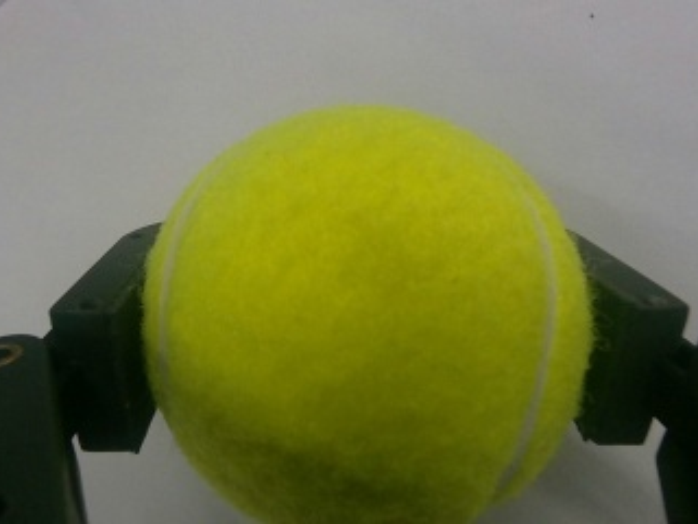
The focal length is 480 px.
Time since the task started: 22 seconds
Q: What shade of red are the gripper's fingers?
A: The gripper's fingers aren't red; they are black or very dark.
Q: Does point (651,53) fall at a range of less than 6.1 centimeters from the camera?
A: No.
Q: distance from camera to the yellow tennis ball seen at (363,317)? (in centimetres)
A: 6.5 centimeters.
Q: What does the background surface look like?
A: It is a plain, pale grey or whitish surface.
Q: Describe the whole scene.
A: A fuzzy yellow tennis ball with pale curved seams sits between two dark gripper fingers, one on each side. Behind it is a plain, light grey surface with little else in view.
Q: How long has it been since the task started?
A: It has been 22 seconds since the task started.
